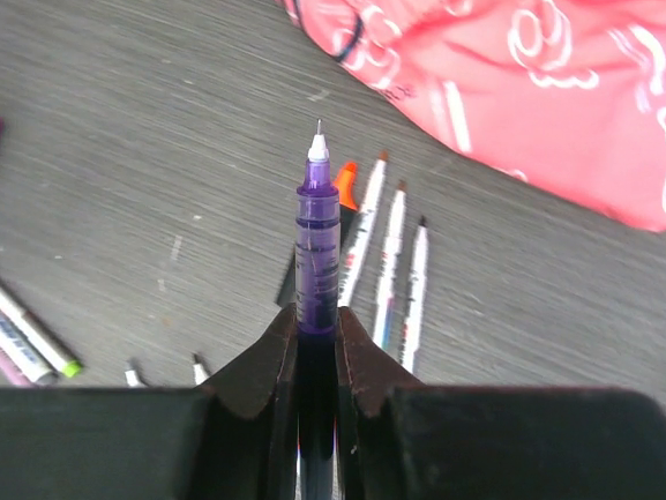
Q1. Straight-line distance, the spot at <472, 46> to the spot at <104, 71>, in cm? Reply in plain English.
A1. Best guess: 24.0 cm.

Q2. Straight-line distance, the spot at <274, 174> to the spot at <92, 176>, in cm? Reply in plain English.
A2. Best guess: 12.6 cm.

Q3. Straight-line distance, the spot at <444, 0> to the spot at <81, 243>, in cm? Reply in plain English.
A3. Best guess: 27.5 cm.

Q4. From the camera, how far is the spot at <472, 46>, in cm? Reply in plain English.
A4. I'd say 25.5 cm.

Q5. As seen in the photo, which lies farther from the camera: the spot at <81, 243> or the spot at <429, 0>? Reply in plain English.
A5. The more distant is the spot at <81, 243>.

